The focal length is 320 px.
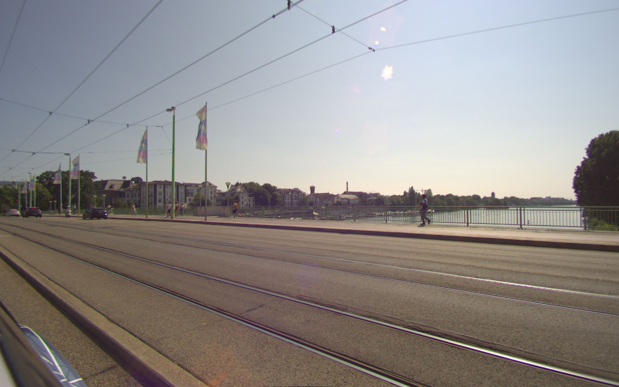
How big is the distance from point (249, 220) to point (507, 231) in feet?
65.1

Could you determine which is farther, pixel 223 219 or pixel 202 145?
pixel 223 219

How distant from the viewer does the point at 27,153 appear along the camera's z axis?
23446 millimetres

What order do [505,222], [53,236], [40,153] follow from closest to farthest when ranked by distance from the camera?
[53,236], [505,222], [40,153]

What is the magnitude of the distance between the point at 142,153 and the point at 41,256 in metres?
29.2

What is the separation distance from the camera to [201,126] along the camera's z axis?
2728cm

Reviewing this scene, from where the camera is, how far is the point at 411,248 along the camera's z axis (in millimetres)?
10574

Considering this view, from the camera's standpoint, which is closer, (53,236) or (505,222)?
(53,236)

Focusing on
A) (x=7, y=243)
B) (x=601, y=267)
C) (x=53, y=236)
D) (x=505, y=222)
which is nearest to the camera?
(x=601, y=267)

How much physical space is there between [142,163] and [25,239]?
22.6m

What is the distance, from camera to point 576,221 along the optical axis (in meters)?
14.8

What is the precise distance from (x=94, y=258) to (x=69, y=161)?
61.2 metres

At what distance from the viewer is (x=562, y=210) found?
598 inches

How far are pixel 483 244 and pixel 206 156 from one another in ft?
72.6

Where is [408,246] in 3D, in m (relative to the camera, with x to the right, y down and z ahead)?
(3.68, 1.86, 11.41)

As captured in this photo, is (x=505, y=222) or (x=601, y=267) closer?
(x=601, y=267)

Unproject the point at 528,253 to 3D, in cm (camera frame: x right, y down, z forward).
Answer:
(669, 176, 962)

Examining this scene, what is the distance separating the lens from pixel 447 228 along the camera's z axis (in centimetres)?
1681

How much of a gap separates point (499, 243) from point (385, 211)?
9.17 metres

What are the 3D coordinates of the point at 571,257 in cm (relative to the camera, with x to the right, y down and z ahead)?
(726, 172, 875)

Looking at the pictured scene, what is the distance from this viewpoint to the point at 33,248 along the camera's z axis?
10774mm

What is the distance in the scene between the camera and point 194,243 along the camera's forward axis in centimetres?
1165

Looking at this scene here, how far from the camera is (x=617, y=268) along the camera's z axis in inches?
280
